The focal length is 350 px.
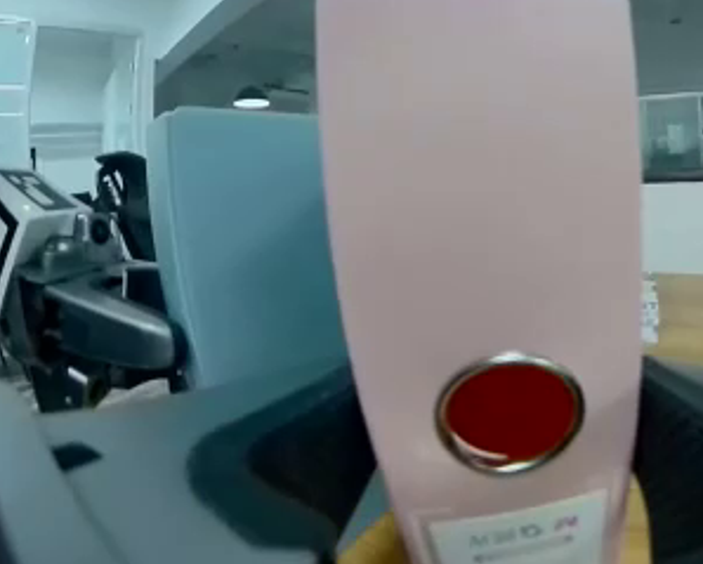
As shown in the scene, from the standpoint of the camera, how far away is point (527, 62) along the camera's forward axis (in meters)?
0.047

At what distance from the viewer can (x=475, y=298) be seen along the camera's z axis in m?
0.062

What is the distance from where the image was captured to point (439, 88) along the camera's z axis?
53 millimetres

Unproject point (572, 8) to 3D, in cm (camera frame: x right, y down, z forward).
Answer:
(3.6, -4.8, 4.2)

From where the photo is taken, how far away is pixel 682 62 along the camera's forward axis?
2872mm

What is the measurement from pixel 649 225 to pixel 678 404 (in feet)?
2.674

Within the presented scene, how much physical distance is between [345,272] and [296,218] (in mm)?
154

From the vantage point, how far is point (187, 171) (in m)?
0.180

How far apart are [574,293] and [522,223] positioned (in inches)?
0.68

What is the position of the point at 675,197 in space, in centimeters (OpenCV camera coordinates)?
(68.2, -14.9, 53.4)

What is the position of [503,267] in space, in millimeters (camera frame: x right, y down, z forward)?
(26, -2, 59)

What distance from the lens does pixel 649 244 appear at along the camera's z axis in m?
0.612

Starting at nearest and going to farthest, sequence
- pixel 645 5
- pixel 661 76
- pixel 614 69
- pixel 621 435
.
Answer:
pixel 614 69 → pixel 621 435 → pixel 645 5 → pixel 661 76

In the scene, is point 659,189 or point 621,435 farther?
point 659,189

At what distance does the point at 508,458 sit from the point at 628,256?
0.050 metres

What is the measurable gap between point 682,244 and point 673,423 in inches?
32.40

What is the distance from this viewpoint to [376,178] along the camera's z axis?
0.200 ft

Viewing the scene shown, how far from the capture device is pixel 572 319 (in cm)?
5.9

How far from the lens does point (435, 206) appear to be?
0.059 metres

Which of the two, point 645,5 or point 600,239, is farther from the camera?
point 645,5

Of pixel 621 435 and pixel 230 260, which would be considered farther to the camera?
pixel 230 260

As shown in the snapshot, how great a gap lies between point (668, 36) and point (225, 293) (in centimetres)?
619.3

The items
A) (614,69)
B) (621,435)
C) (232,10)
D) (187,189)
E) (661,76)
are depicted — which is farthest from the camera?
(661,76)
